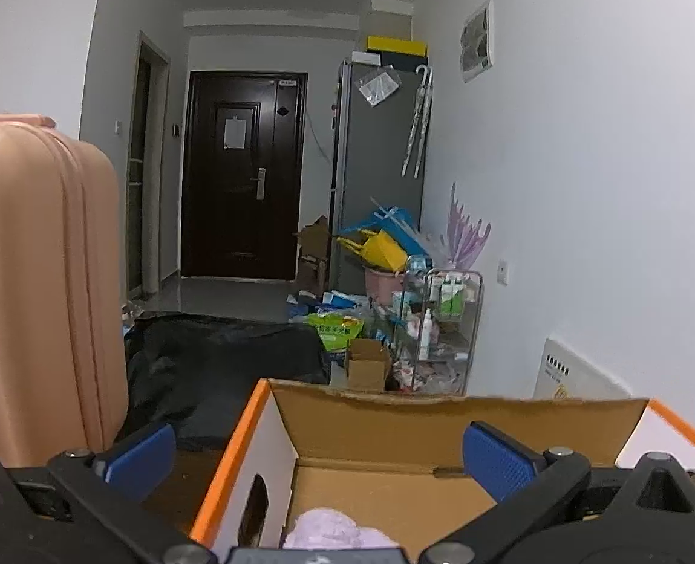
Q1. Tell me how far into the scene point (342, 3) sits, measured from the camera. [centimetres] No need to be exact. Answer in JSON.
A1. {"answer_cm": 352}

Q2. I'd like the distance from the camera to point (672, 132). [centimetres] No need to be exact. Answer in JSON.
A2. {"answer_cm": 77}

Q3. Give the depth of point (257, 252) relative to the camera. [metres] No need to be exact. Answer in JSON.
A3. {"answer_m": 4.52}

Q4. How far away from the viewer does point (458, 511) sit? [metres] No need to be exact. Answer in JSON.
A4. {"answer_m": 0.28}

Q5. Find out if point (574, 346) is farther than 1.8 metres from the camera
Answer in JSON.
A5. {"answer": false}

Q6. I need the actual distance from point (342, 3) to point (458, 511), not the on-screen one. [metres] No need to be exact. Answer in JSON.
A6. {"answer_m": 4.20}

